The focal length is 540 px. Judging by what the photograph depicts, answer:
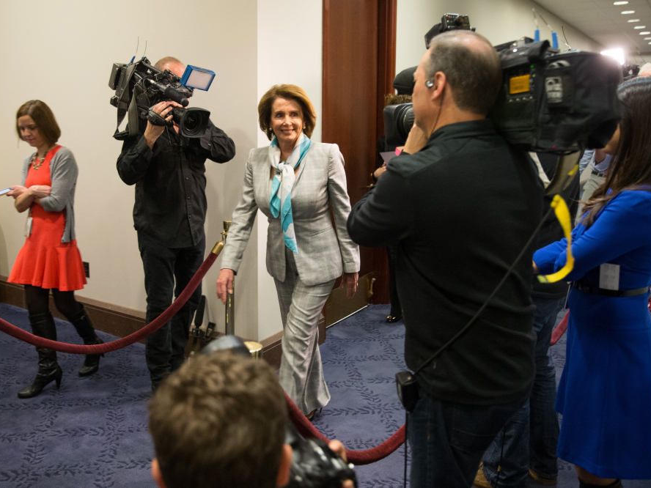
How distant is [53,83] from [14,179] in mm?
1044

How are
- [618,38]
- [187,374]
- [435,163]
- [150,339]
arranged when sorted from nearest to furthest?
[187,374] < [435,163] < [150,339] < [618,38]

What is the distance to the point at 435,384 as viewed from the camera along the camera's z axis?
3.97ft

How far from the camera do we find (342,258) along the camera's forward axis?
2.63 metres

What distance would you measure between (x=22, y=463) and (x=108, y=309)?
1.61m

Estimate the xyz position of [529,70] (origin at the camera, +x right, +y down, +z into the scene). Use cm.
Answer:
(42, -36, 111)

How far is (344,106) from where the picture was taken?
4.01 metres

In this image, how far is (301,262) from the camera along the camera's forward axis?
2488 mm

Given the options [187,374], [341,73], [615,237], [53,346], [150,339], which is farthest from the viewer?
[341,73]

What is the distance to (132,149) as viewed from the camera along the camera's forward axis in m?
2.70

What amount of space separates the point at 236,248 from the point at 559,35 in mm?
8786

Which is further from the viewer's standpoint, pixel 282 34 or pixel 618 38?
pixel 618 38

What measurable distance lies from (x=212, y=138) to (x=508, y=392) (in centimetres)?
215

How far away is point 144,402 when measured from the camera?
294 cm

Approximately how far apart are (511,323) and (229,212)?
2353 mm

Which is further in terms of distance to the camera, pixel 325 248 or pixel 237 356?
pixel 325 248

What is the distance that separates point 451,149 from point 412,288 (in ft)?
1.07

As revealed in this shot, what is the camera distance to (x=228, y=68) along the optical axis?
10.2 feet

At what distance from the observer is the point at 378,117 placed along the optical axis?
447cm

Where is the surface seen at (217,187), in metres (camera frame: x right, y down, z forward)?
(-0.66, -0.34, 3.32)

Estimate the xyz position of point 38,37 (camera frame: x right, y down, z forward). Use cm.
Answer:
(-215, -155, 410)

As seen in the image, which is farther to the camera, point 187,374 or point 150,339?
point 150,339

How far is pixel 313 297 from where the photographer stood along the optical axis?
2495mm
